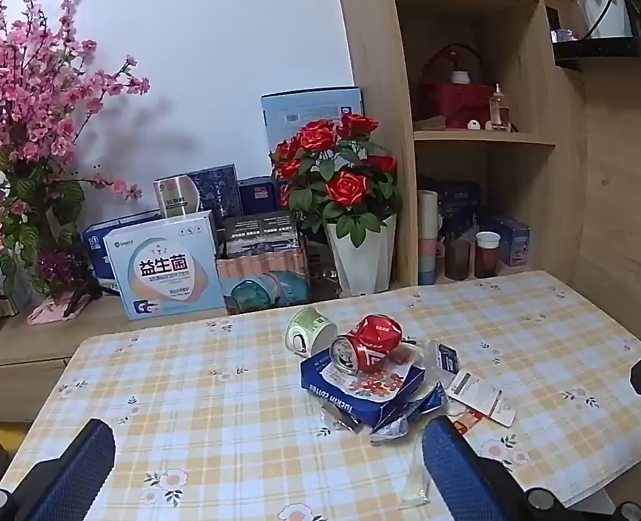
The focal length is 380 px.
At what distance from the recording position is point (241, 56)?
97.5 cm

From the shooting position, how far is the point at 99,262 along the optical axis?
101.0 centimetres

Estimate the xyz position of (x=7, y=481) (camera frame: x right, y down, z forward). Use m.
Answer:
(-0.472, 0.328, 0.356)

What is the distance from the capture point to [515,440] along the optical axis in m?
0.426

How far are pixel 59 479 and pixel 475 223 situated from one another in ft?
4.038

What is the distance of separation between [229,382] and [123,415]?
188 mm

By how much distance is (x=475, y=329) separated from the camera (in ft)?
2.270

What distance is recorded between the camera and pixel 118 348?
2.352 feet

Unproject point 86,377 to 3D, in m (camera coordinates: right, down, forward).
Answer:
(-0.458, 0.223, 0.618)

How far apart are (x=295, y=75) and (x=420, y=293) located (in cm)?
69.5

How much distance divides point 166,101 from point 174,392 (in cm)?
83.5

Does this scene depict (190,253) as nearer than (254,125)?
Yes

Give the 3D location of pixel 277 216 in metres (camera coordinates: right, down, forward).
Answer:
(-0.108, -0.114, 0.972)

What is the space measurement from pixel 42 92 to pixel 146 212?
1.585ft

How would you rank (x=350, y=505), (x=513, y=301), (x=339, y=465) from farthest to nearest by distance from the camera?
(x=513, y=301) > (x=339, y=465) > (x=350, y=505)

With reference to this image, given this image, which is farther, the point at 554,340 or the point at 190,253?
the point at 190,253

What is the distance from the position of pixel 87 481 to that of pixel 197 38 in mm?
1152

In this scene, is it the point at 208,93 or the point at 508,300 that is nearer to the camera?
the point at 508,300

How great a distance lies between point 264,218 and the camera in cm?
97.1

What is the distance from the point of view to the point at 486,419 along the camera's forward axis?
470mm

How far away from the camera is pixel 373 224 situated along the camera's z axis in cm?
75.2

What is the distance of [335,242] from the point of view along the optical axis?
86.3cm

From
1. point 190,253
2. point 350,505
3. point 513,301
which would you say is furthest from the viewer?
point 190,253
